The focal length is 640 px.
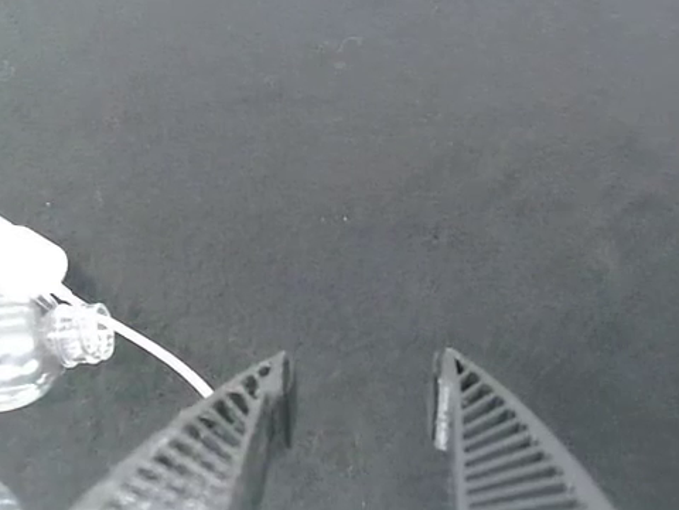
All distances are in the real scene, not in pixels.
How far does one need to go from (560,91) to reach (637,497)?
17.0 centimetres

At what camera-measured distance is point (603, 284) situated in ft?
0.720

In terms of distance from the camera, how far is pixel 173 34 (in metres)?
0.324

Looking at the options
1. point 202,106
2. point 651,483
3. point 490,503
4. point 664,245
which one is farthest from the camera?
point 202,106

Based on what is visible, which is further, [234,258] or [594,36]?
[594,36]

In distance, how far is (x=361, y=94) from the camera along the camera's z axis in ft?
0.942

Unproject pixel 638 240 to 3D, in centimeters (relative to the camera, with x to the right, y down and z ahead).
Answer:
(10.6, -0.5, 22.9)

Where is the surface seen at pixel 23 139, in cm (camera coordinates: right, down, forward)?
(-14.0, -5.1, 28.7)

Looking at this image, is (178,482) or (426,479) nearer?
(178,482)

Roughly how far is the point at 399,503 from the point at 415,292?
7.1 cm

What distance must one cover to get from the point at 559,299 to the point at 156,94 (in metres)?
0.200

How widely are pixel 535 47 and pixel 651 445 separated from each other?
0.611 feet

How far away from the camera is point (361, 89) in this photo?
28.8 cm

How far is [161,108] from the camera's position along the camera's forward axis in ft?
0.959

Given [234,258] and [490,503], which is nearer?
[490,503]

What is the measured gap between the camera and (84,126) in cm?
28.8

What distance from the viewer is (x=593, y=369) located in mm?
202

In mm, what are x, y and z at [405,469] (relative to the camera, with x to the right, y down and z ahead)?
(19, 63, 188)

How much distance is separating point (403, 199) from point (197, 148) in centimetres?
9.3

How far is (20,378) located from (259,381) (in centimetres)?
10.9

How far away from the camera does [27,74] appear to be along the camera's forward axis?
314 millimetres

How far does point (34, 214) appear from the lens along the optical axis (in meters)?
0.259

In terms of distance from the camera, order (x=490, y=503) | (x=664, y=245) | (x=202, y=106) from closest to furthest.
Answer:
(x=490, y=503), (x=664, y=245), (x=202, y=106)
